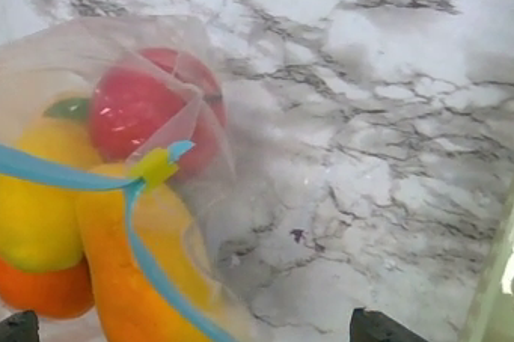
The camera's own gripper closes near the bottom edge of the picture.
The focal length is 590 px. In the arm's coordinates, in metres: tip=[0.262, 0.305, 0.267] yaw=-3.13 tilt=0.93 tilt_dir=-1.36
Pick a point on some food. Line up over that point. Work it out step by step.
Food: at (140, 94)
Where the gripper would land: (311, 292)
Error right in the image ≈ -0.075 m
Error up in the image ≈ 0.108 m
Image right, in the arm's axes = (cos(yaw), sin(yaw)) = (cos(-3.13), sin(-3.13)) = (-1.000, -0.012)
Image up, in the arm's axes = (-sin(yaw), cos(yaw)) = (0.012, -1.000)
Move = error right × image right + error up × image up = -0.075 × (-1.000, -0.012) + 0.108 × (0.012, -1.000) = (0.076, -0.107) m
Goal = tip + move = (0.262, 0.305) + (0.076, -0.107) = (0.338, 0.198) m
Distance to move = √(0.076² + (-0.107)²) = 0.131 m
Lined up before the move (within 0.02 m)? 0.131 ≥ 0.02, so no
